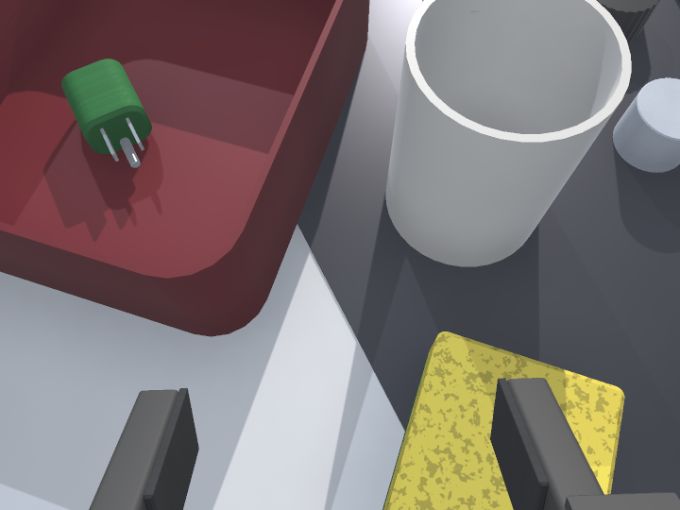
Is the cylinder at x=652, y=127 higher or lower than the gripper's aim point in the wrist camera, and by what distance? -> 3.0 cm up.
my fingertips and the sponge at x=462, y=424, less than 20 cm apart? -> Yes.
Does the extended centerline of the gripper come within 5 cm of the mug at x=501, y=85? -> No.
Relative to my fingertips, how far to the side is the bin at x=191, y=157? -> 7.3 cm left.
Is the cylinder at x=652, y=127 right of the gripper or left of it? -> Right.
How distant is the charger at x=107, y=109 from the gripper fingertips? -> 19.9 cm.
If the hand keeps moving straight where it points, how far until the fingertips are level with the mug at x=501, y=85? -> 15.3 cm.
